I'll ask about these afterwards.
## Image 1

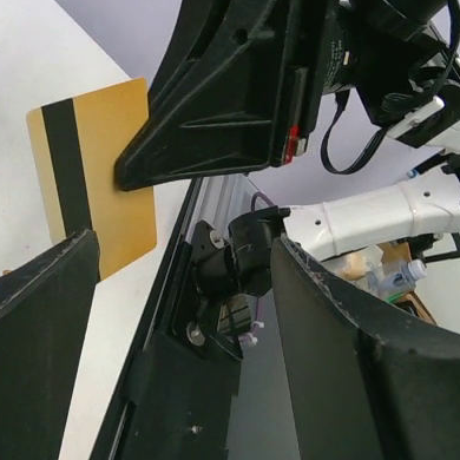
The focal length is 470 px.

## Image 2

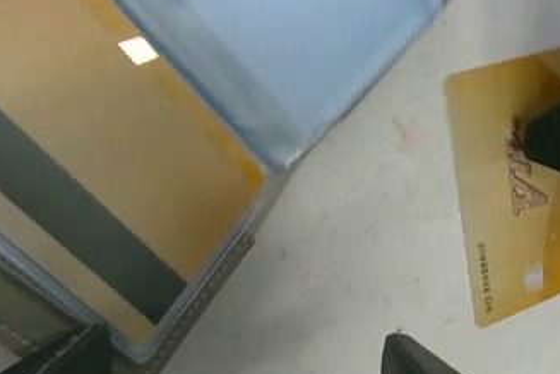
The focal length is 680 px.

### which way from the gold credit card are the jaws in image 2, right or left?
left

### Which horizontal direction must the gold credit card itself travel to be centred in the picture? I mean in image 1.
right

